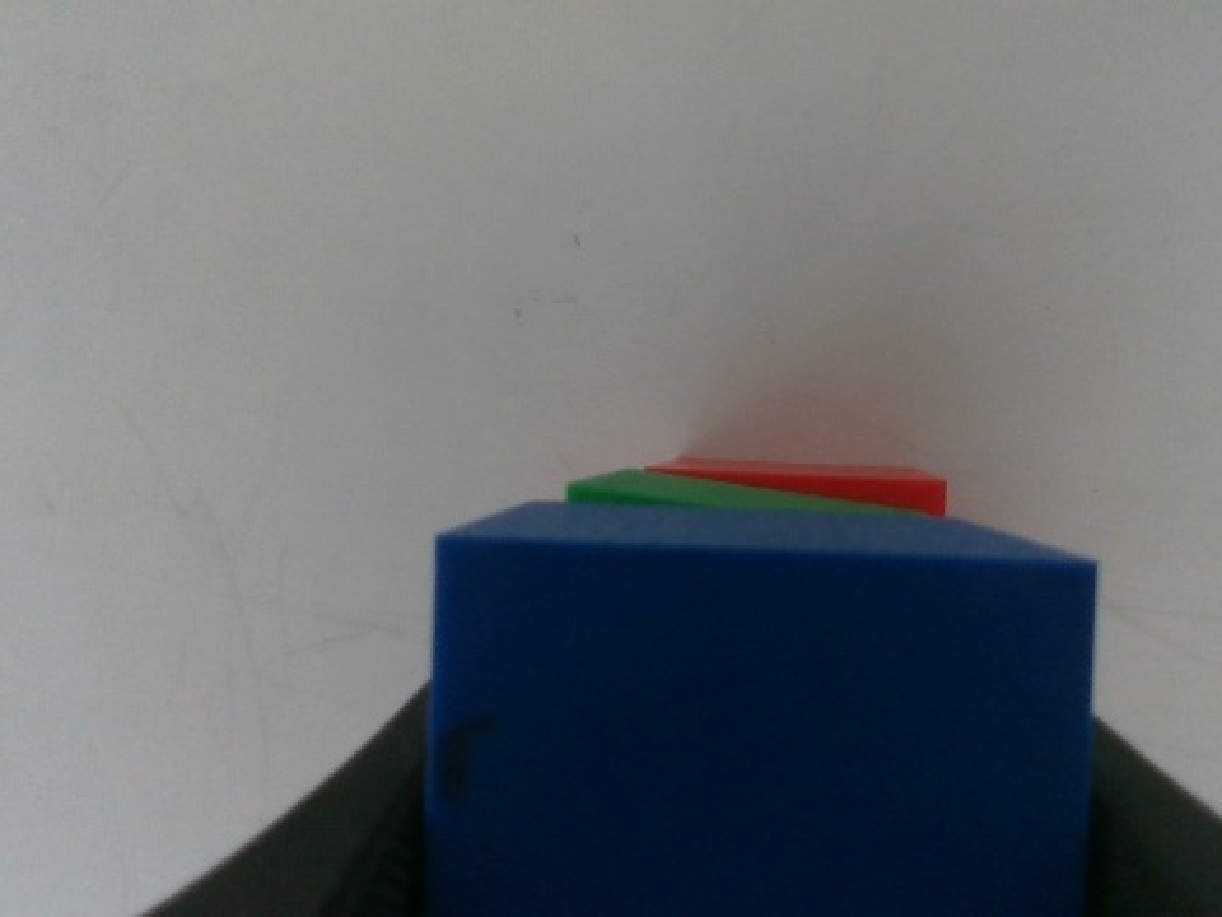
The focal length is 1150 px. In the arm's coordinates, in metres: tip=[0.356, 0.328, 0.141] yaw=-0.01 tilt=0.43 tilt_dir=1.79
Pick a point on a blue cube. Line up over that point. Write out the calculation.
Blue cube: pixel (765, 701)
Where the gripper would land: (726, 775)
Gap right in the picture ≈ 0.005 m
Gap up in the picture ≈ 0.010 m
Picture right, in the arm's axes = (cos(yaw), sin(yaw)) = (cos(-0.01), sin(-0.01)) = (1.000, -0.010)
Picture up, in the arm's axes = (-sin(yaw), cos(yaw)) = (0.010, 1.000)
Move = gap right × picture right + gap up × picture up = 0.005 × (1.000, -0.010) + 0.010 × (0.010, 1.000) = (0.005, 0.010) m
Goal = tip + move = (0.356, 0.328) + (0.005, 0.010) = (0.361, 0.338) m
Distance to move = √(0.005² + 0.010²) = 0.011 m
Lined up already (within 0.02 m)? 0.011 < 0.02, so yes
